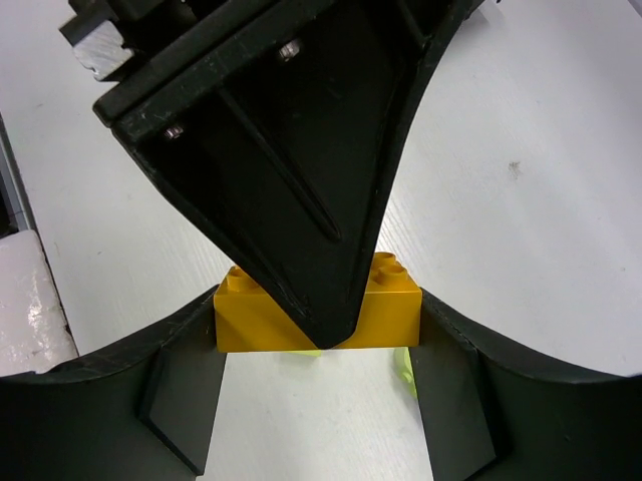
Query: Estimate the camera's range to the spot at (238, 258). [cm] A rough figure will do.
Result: 10 cm
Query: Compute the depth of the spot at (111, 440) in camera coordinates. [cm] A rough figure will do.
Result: 7 cm
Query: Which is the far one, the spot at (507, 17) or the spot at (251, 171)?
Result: The spot at (507, 17)
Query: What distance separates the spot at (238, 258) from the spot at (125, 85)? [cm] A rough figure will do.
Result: 4 cm
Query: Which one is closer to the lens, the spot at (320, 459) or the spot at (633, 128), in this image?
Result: The spot at (320, 459)
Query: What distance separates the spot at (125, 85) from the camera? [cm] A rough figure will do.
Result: 7 cm
